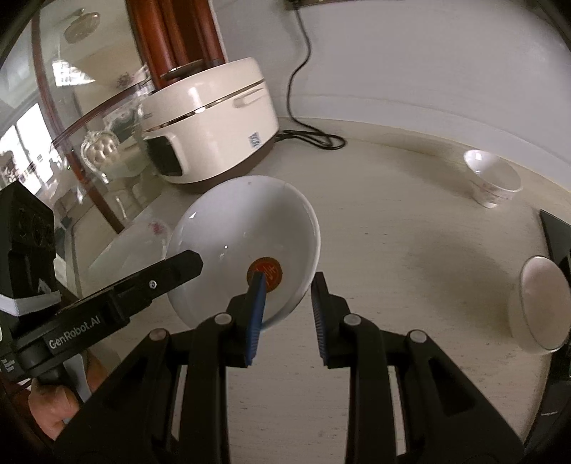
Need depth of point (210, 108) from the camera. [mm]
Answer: around 280 millimetres
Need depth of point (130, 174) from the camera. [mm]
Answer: around 506 millimetres
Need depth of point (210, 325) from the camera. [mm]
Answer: around 72 millimetres
